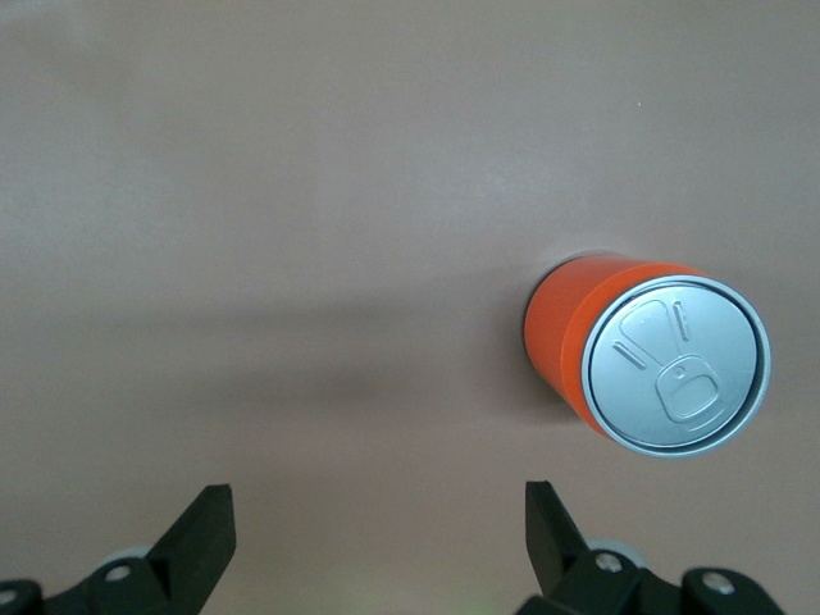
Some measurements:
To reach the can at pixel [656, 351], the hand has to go right.
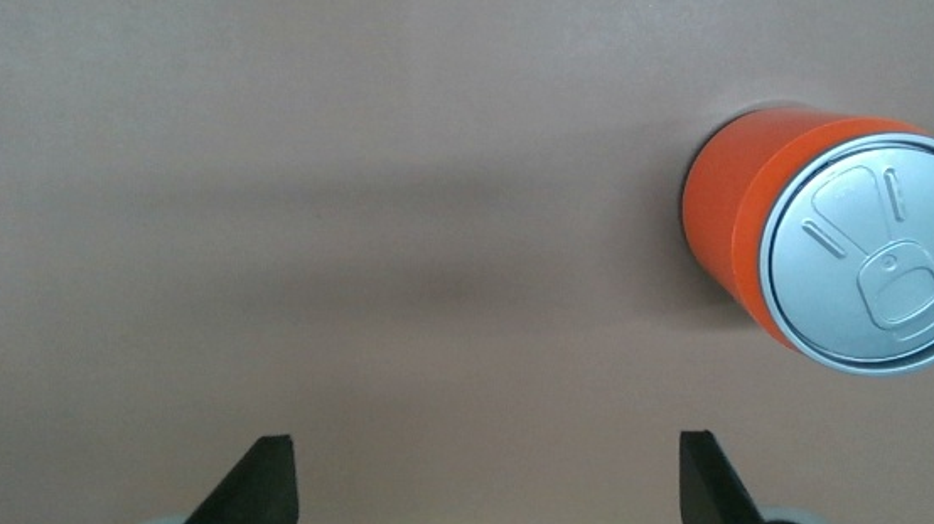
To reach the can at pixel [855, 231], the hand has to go right.
